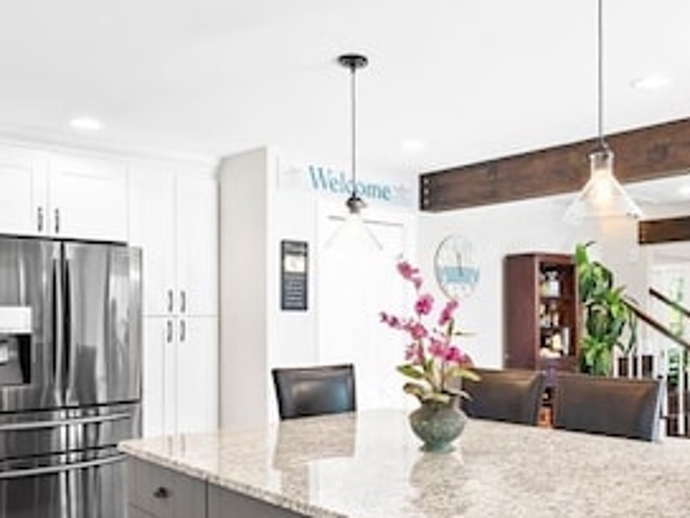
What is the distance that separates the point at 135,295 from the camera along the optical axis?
449cm

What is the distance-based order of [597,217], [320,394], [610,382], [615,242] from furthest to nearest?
1. [615,242]
2. [320,394]
3. [610,382]
4. [597,217]

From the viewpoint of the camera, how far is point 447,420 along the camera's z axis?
2.47 meters

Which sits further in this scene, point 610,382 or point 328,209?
point 328,209

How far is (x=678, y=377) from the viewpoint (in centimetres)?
648

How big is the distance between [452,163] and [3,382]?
3009 millimetres

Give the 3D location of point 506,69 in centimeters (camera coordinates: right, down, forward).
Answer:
(68, -78, 332)

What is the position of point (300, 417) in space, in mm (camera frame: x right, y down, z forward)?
(-193, 724, 3509)

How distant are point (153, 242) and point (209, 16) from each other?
2.20m

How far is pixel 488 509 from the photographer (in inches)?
67.8

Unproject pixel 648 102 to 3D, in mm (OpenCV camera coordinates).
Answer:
(1468, -742, 3756)

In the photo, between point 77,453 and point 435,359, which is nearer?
point 435,359

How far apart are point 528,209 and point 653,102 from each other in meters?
3.27

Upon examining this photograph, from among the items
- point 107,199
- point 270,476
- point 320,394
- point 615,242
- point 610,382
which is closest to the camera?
point 270,476

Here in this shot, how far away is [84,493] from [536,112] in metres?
3.10

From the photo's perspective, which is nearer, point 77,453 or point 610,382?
point 610,382

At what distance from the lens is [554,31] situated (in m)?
2.88

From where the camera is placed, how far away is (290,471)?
2.21 metres

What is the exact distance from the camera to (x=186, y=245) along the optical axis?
4.93 metres

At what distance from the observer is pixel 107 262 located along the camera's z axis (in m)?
4.37

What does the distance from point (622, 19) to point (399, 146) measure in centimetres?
208

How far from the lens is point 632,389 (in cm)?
297

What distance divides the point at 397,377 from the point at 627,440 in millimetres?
2769
